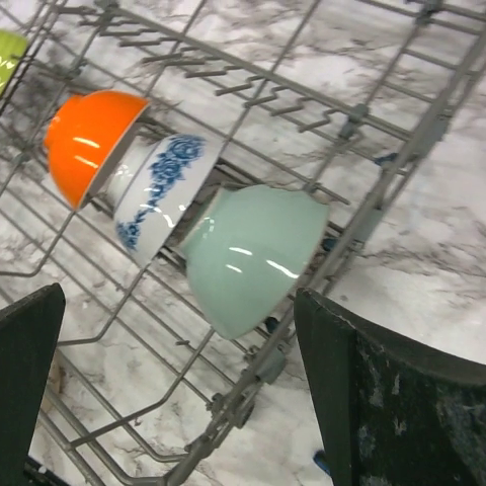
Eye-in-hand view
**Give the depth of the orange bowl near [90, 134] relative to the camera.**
Its depth is about 30.6 centimetres.

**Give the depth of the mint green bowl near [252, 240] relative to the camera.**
Its depth is about 23.7 centimetres.

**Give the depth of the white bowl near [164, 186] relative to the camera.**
Its depth is about 26.8 centimetres.

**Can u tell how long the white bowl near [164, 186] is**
About 9.4 centimetres.

